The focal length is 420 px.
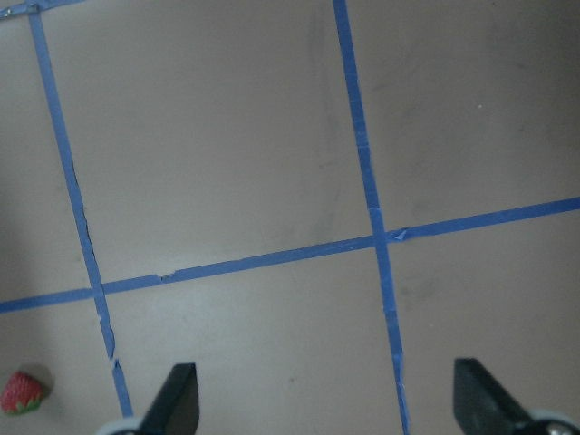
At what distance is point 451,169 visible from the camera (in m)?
0.335

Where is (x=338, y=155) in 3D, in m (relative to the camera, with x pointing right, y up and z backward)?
(0.038, 0.051, -0.338)

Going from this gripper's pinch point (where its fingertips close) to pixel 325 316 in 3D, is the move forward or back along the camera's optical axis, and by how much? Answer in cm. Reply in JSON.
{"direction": "forward", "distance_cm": 19.4}

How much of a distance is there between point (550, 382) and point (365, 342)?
15.9cm

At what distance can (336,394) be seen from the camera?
362mm

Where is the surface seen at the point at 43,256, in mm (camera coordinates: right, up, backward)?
(-211, -32, -359)

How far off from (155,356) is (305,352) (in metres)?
0.131

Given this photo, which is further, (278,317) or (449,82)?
(278,317)

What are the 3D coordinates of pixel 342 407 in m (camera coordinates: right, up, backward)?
(0.044, -0.163, -0.364)

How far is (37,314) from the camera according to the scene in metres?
0.366

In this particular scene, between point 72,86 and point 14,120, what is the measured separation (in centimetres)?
5.9

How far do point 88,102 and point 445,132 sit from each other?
28.8 cm

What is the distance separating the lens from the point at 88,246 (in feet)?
1.168

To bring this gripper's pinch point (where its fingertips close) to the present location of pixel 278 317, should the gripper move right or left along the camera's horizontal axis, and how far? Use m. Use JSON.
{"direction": "left", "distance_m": 0.023}

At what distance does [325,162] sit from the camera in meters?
0.339

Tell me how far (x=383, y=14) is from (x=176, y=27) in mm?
162

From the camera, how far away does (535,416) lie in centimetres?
35.6

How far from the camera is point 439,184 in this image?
337mm

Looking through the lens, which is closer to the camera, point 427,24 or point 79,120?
point 427,24

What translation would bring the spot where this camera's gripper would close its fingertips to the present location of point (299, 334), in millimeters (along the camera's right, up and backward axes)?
(-5, -41, -197)

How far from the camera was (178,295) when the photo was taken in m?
0.358

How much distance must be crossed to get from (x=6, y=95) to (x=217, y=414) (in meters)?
0.323

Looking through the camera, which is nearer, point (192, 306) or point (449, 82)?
point (449, 82)

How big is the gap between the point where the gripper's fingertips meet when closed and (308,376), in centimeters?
21.6

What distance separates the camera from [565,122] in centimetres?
32.6
